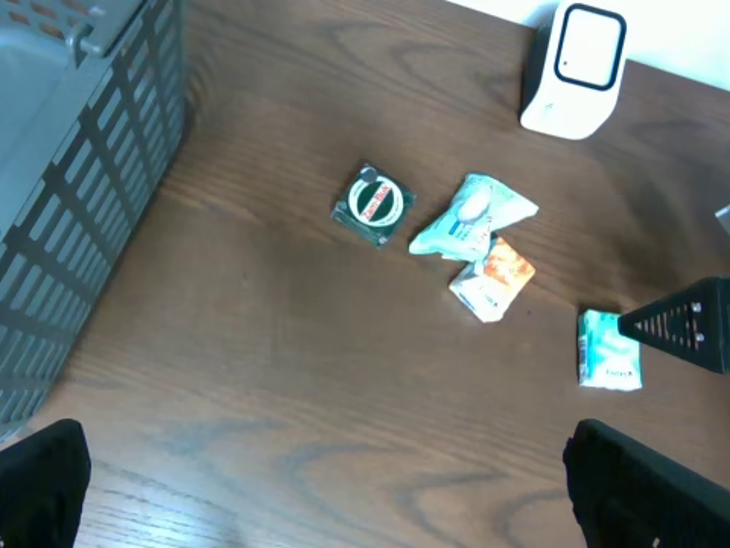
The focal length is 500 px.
Horizontally, the packet at [487, 207] is offset from the gripper to the right.
Projected onto the approach axis, the distance from the fingertips to the packet at [487, 207] comes to 40.2 centimeters.
